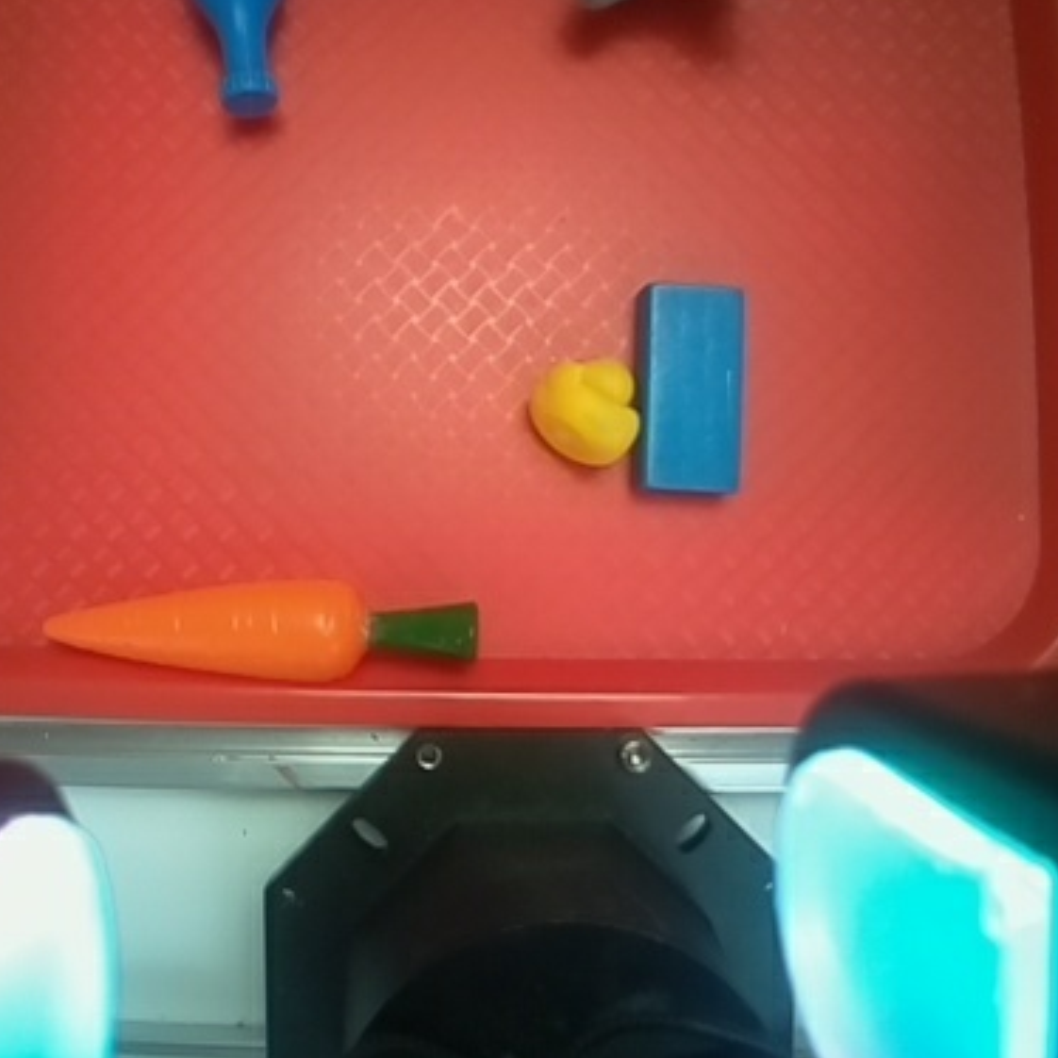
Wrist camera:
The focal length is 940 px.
[request] If the image were flipped horizontally, which would be further left, the orange carrot or the yellow duck?
[reply] the yellow duck
[request] If you cut out the yellow duck and the orange carrot and pasted them in a row reversing their left-to-right order, which would be leftmost, the orange carrot or the yellow duck?
[reply] the yellow duck
[request] Suppose the wrist-camera picture is spun 180 degrees. Of the orange carrot or the yellow duck, which ends up closer to the image's bottom?
[reply] the yellow duck
